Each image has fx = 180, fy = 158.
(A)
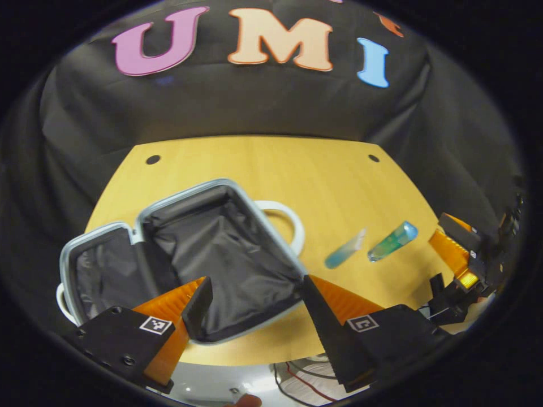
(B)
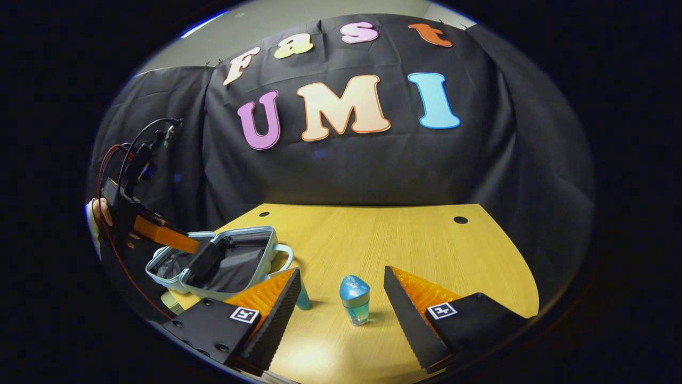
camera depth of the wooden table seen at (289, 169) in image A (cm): 53.7
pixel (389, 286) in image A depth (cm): 30.6
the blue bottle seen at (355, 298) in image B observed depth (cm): 16.9
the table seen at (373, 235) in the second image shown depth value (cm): 51.9
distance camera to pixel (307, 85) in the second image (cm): 59.9
